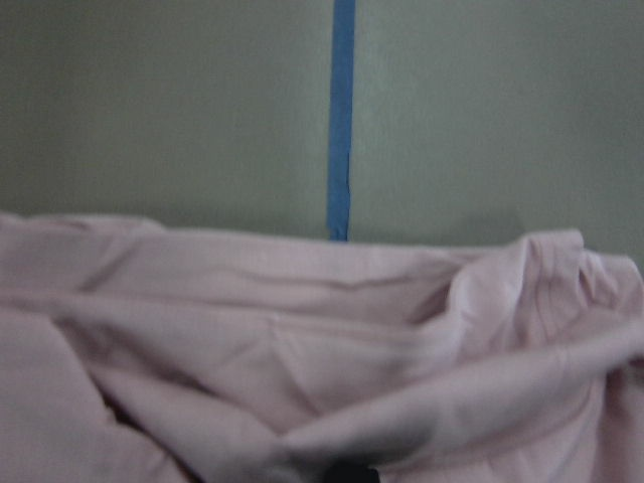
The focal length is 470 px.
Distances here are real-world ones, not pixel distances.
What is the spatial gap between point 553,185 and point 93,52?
20.6 centimetres

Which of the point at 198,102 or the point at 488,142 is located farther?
the point at 488,142

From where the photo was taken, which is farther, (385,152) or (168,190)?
(385,152)

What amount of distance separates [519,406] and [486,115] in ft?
0.42

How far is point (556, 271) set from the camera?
7.82 inches

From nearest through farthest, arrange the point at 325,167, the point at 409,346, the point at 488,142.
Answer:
the point at 409,346 → the point at 325,167 → the point at 488,142

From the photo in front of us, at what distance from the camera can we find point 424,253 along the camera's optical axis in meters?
0.19

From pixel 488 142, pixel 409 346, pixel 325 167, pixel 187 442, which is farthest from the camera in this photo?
pixel 488 142

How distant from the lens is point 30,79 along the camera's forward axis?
0.17 m

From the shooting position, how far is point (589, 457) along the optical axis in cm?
18.5

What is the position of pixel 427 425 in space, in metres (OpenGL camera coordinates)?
(0.035, -0.061, -0.157)

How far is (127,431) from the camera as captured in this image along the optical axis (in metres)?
0.15

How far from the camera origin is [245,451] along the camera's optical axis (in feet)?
0.48

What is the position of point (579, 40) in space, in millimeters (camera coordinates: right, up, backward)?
(134, 107, -244)

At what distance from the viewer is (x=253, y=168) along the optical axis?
18.4 cm

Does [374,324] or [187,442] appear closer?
[187,442]

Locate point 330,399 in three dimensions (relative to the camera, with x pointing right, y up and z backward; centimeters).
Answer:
(0.3, -5.4, -16.4)

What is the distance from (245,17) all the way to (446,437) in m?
0.18

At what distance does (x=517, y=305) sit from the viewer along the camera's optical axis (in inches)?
7.57

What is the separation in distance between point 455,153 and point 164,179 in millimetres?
125

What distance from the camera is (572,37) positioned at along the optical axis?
0.798 feet

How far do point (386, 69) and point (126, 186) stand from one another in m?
0.12

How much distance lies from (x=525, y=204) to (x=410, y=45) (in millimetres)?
90
